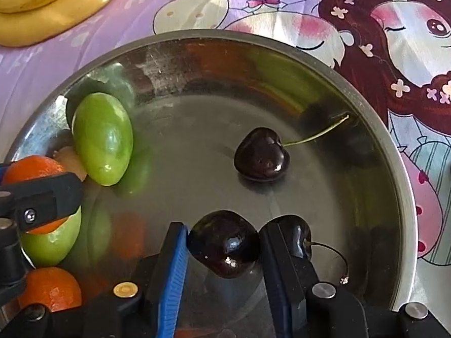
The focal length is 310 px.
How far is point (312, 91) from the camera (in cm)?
16.3
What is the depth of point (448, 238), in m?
0.138
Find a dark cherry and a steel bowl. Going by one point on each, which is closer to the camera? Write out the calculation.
Dark cherry: pixel (224, 241), depth ≈ 11.2 cm
Steel bowl: pixel (196, 90), depth ≈ 19.8 cm
Comparison: 11.2 < 19.8
Answer: dark cherry
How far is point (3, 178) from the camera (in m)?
0.124
